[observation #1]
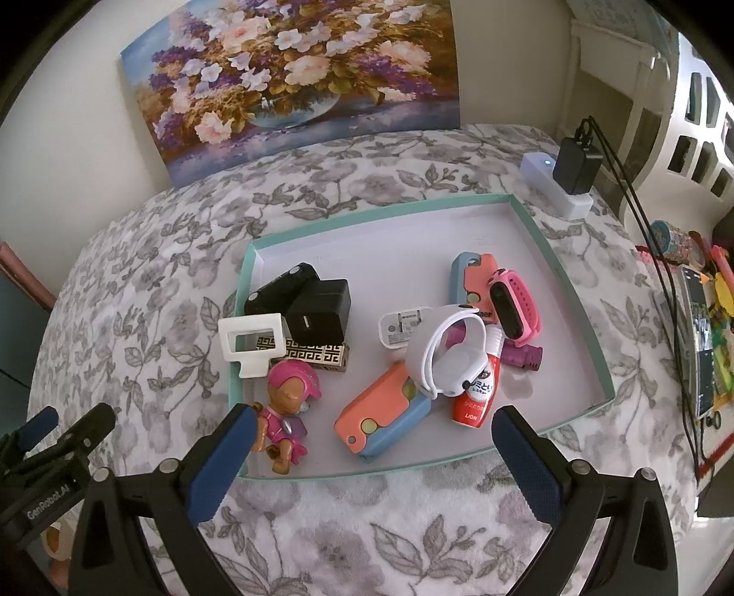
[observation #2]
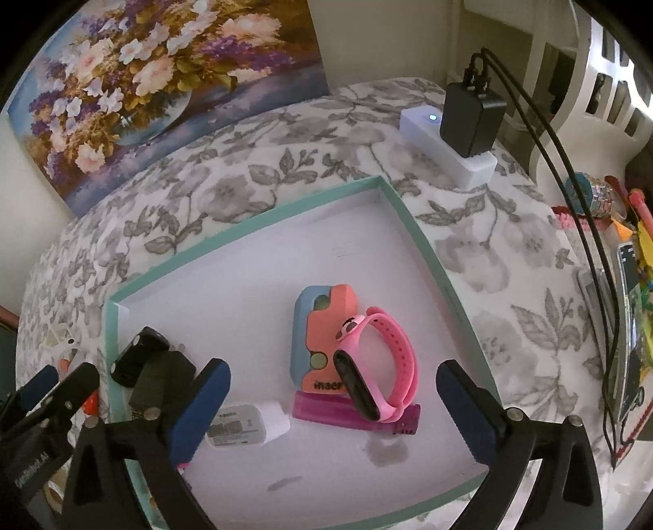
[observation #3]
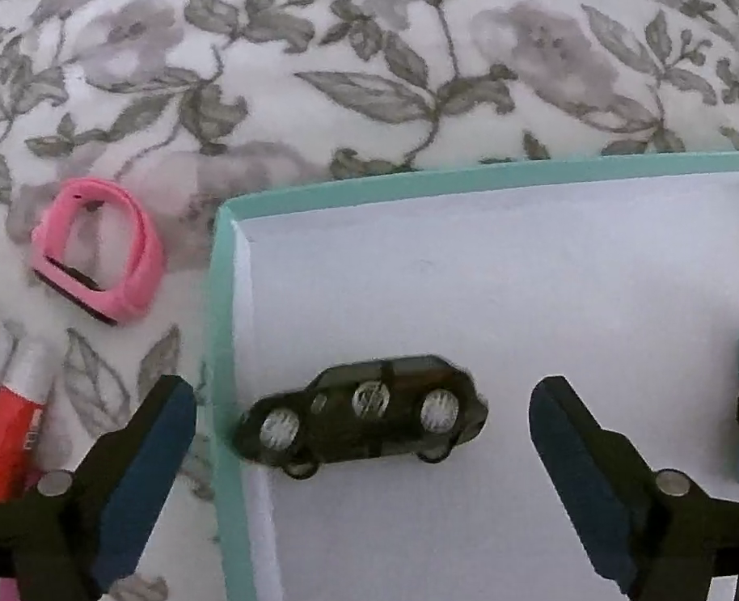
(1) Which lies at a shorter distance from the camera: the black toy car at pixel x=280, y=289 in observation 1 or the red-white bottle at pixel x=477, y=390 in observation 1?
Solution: red-white bottle
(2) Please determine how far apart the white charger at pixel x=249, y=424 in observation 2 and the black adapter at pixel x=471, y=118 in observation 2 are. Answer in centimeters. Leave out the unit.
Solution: 26.6
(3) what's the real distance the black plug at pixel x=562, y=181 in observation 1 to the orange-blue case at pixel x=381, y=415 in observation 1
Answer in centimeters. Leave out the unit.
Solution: 33.5
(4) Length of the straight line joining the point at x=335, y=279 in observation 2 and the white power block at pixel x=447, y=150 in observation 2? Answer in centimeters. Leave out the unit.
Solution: 16.4
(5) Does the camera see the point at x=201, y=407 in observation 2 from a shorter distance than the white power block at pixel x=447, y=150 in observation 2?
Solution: yes
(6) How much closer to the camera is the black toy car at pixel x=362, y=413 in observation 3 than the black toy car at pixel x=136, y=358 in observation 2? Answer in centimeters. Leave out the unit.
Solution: 2.2
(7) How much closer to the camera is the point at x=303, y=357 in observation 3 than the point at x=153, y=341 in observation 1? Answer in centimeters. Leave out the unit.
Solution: 10.5
